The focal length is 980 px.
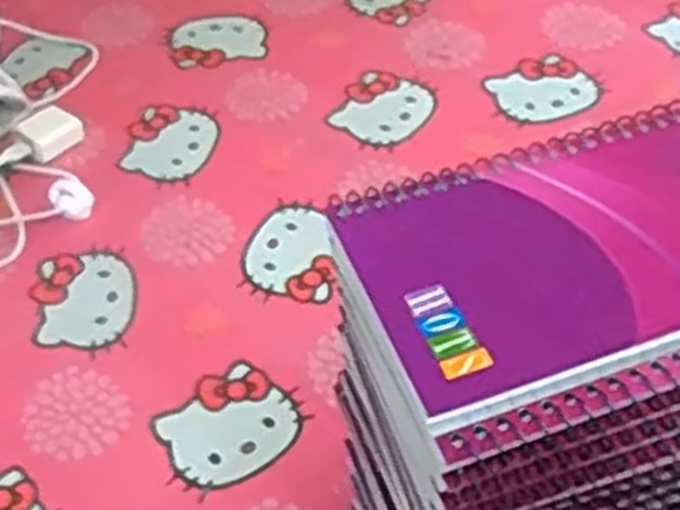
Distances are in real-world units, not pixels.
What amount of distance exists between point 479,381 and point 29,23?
0.73m

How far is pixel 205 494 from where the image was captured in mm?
549

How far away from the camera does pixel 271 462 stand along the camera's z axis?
0.56m

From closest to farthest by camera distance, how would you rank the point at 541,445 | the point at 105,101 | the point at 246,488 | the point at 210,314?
the point at 541,445 < the point at 246,488 < the point at 210,314 < the point at 105,101

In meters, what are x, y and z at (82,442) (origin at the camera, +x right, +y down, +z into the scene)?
(-0.153, 0.112, 0.577)

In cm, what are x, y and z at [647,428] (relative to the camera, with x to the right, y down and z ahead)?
(8.5, 4.8, 27.4)

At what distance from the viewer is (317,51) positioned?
820 millimetres

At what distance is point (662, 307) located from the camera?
0.27 metres

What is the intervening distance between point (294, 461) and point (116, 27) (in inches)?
18.00

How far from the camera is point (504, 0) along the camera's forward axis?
2.804 feet

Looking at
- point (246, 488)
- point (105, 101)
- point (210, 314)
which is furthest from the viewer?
point (105, 101)

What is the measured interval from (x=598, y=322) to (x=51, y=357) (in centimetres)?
43.5

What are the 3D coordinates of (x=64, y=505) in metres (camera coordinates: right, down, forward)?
(-0.157, 0.143, 0.552)

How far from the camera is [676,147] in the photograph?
1.019 ft

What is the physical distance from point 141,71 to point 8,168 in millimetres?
143

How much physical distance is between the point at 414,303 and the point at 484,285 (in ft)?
0.07

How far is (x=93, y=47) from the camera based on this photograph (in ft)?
2.70

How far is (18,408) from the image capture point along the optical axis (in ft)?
1.95

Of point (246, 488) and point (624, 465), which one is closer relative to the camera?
point (624, 465)

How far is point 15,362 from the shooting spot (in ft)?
2.02

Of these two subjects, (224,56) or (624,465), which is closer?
(624,465)

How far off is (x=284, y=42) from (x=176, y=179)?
0.17m

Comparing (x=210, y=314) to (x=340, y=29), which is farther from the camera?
(x=340, y=29)
